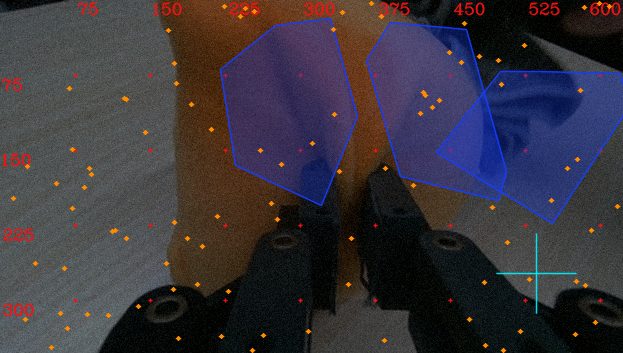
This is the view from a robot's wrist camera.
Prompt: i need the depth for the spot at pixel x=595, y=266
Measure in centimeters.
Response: 19.1 cm.

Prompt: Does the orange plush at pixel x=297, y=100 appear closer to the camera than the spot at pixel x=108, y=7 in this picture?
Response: Yes.

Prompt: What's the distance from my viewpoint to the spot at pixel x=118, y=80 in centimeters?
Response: 26.2 cm.

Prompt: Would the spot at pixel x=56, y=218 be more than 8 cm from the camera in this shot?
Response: Yes.

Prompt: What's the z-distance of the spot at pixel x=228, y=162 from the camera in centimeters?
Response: 11.0 cm.

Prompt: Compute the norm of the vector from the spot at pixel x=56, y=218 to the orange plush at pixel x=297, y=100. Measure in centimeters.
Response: 15.8 cm.

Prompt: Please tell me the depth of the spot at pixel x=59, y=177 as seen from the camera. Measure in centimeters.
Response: 19.7 cm.

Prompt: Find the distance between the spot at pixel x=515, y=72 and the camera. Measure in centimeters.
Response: 18.6 cm.

